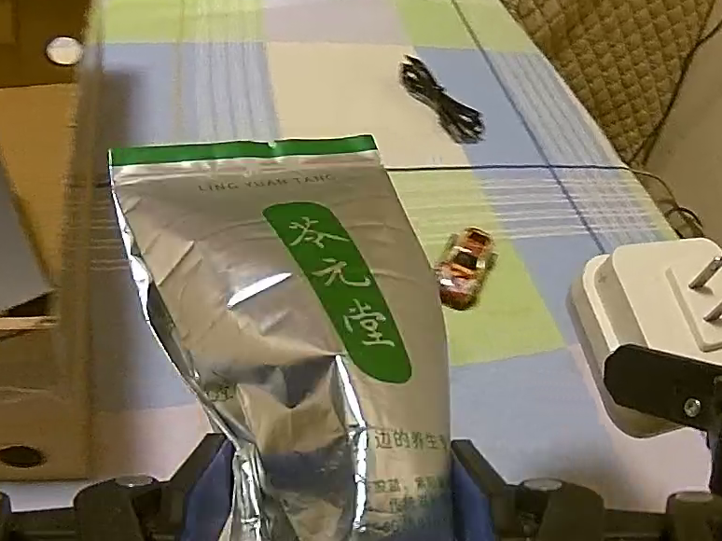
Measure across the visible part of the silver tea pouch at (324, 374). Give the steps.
Real size ≈ 5.4 cm
Edge pixels: (203, 403), (445, 347)
Apparent size = √((445 - 203)² + (403 - 347)²) = 248 px
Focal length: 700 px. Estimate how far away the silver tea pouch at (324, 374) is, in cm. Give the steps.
Distance from the camera = focal length · real size / apparent size = 700 · 5.4 / 248 = 15.2 cm
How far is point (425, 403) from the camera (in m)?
0.141
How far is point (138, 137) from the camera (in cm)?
48.7
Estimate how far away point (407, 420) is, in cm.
13.6
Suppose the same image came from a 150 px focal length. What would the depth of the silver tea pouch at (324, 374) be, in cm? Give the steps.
Distance from the camera = focal length · real size / apparent size = 150 · 5.4 / 248 = 3.3 cm
